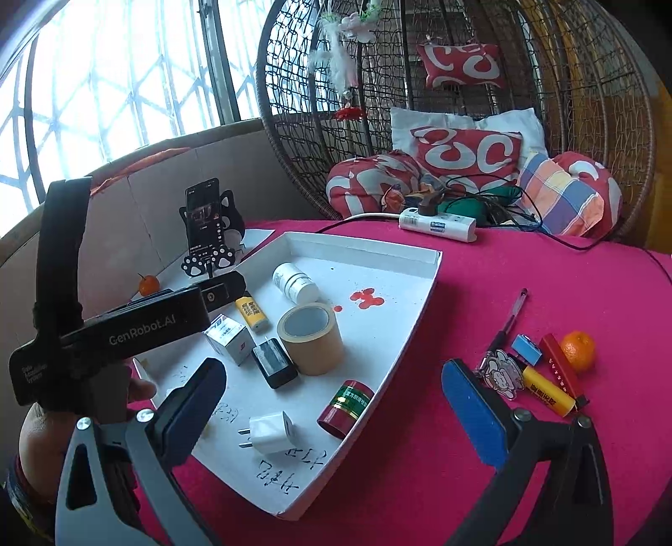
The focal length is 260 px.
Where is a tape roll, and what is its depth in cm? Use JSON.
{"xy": [311, 340], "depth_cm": 19.8}
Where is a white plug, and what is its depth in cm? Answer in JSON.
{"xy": [271, 433], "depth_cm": 15.8}
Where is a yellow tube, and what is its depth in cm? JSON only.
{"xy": [542, 391], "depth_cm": 13.8}
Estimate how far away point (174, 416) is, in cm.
6.5
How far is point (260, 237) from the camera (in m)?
0.513
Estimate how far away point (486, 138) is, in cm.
62.2
